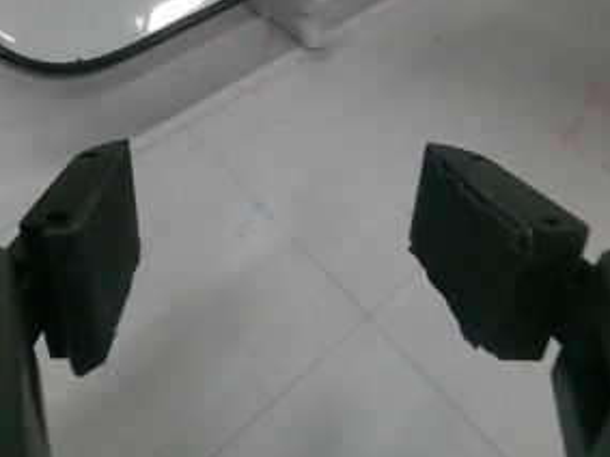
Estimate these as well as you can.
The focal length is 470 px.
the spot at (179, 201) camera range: 154 mm.
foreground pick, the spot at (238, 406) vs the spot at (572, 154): The spot at (238, 406).
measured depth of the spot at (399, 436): 130 mm.
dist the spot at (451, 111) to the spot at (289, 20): 76 mm.
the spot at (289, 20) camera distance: 194 mm.
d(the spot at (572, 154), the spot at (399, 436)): 131 mm.
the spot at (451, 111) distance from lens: 194 mm.
